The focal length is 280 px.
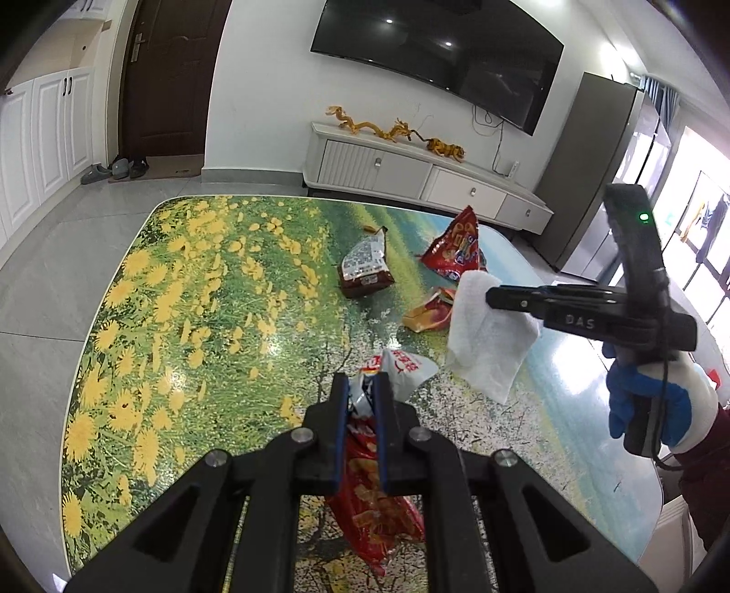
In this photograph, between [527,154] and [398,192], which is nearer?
[398,192]

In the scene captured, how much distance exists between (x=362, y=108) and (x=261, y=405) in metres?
1.601

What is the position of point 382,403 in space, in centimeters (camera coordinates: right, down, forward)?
(0.8, 3.4, 9.5)

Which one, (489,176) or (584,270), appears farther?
(584,270)

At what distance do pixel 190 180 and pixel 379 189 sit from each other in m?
1.144

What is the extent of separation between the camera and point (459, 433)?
175 millimetres

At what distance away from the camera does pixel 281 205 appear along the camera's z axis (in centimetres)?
33.9

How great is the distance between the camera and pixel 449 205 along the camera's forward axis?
1551 mm

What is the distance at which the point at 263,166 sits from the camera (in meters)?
1.404

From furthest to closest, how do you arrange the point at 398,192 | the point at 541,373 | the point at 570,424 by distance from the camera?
the point at 398,192 > the point at 541,373 > the point at 570,424

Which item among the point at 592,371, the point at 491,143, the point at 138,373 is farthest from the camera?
the point at 491,143

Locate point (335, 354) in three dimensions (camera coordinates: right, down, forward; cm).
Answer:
(-1.9, 3.4, 20.0)

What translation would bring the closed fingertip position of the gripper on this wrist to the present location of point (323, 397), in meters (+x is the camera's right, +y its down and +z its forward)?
(-0.024, 0.023, 0.042)

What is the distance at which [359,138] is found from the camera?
1.156 metres

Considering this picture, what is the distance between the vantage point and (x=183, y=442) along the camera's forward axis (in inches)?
4.87

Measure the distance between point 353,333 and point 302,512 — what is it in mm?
137

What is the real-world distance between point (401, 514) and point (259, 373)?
0.406 ft

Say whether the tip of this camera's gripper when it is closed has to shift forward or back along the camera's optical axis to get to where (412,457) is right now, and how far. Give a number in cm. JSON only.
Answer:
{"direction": "back", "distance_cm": 5.9}

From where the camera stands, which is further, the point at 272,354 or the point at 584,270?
the point at 584,270

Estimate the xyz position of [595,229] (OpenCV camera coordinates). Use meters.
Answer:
(1.764, -0.590, 1.499)

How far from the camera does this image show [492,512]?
5.3 centimetres

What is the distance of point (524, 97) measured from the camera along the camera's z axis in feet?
4.031

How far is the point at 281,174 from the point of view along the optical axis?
1456 mm

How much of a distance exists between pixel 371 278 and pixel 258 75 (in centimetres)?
149.6

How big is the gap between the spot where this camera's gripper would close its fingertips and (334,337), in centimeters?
8.3

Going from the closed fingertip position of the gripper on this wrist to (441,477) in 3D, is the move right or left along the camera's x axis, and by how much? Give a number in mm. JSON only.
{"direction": "right", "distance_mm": 21}

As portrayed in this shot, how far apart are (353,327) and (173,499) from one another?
18.5cm
